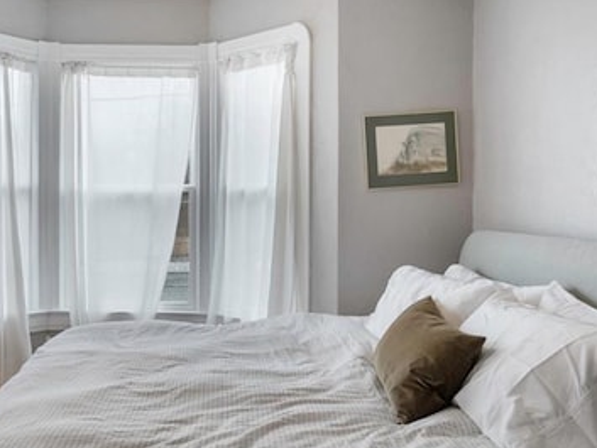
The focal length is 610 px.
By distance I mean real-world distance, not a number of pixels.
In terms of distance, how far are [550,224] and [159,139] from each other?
7.75 feet

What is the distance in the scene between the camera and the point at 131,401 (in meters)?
1.77

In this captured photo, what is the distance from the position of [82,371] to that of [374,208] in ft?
6.40

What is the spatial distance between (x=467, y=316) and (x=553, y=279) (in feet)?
1.47

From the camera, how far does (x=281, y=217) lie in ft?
12.2

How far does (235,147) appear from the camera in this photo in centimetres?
391

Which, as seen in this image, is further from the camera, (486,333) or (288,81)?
(288,81)

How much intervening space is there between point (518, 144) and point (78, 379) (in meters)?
2.31

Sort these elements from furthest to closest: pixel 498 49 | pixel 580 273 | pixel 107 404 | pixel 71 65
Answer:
1. pixel 71 65
2. pixel 498 49
3. pixel 580 273
4. pixel 107 404

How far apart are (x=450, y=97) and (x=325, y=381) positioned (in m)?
2.03

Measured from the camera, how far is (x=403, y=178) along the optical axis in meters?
3.50

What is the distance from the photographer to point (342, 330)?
8.72ft

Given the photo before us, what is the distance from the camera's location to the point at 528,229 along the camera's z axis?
10.1 feet

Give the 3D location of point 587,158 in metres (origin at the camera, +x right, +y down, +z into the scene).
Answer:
(1.12, -0.26, 2.63)

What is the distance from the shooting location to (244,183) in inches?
153

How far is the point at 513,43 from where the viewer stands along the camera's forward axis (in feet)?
10.4

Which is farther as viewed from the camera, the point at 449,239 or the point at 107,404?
the point at 449,239

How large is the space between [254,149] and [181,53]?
0.87 m

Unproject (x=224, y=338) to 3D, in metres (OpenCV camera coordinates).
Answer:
(-0.31, 0.48, 2.53)

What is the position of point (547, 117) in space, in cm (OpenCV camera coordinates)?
(107, -47, 290)

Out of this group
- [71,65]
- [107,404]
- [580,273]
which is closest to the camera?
[107,404]

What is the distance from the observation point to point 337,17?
11.3 ft

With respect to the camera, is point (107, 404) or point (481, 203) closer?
point (107, 404)
